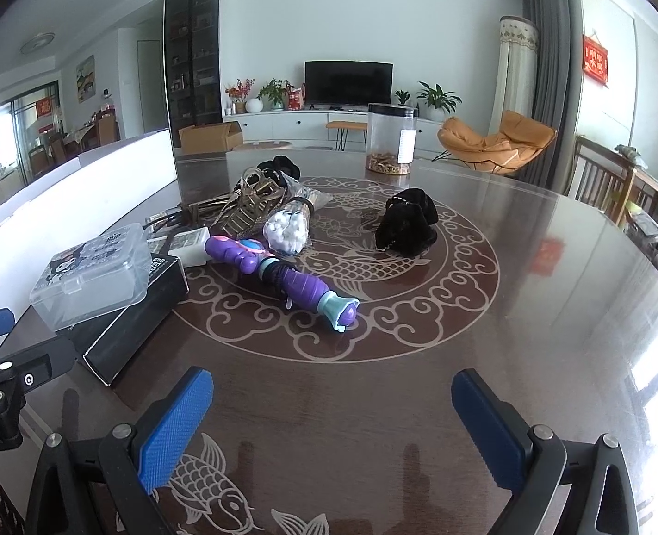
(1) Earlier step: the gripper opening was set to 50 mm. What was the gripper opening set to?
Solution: The gripper opening was set to 50 mm.
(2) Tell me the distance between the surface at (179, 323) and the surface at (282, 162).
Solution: 256 millimetres
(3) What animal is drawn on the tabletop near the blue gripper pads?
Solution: Fish
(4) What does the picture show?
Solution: A glossy brown round table holds a purple toy, a clear plastic box, a jar and other small items in a living room, with gripper jaws in the foreground.
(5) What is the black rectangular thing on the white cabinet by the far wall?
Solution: It is a television.
